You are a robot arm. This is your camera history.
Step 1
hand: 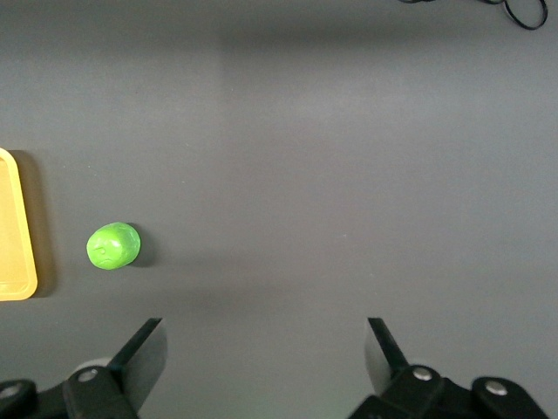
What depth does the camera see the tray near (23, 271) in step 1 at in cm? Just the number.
60.7
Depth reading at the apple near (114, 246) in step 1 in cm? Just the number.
53.3
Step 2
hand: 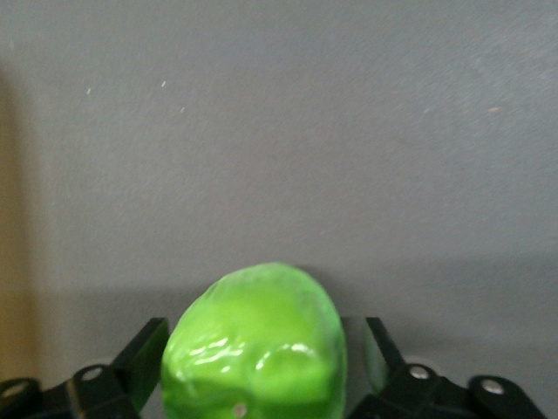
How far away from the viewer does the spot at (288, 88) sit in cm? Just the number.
16.8
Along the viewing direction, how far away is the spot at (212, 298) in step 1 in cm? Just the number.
61.3
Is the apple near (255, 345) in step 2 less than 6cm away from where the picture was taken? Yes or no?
No
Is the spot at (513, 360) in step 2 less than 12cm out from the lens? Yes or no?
No
